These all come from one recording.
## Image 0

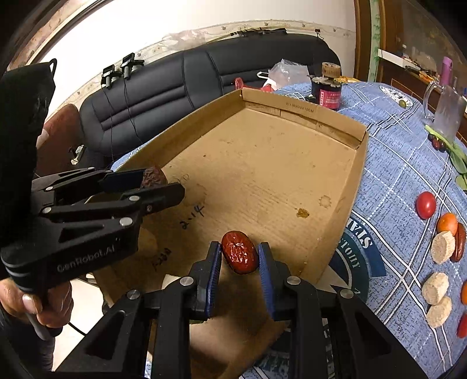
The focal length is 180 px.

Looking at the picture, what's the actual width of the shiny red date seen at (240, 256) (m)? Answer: 0.022 m
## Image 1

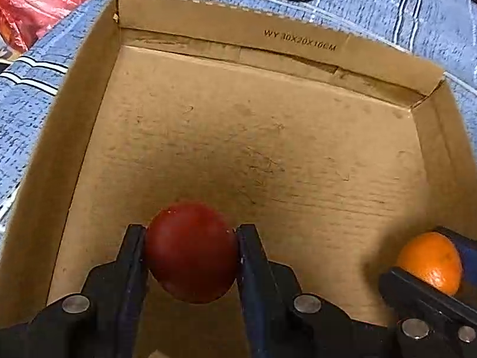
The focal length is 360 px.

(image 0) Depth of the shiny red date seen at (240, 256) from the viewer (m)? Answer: 0.110 m
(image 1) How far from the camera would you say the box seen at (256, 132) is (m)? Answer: 0.182 m
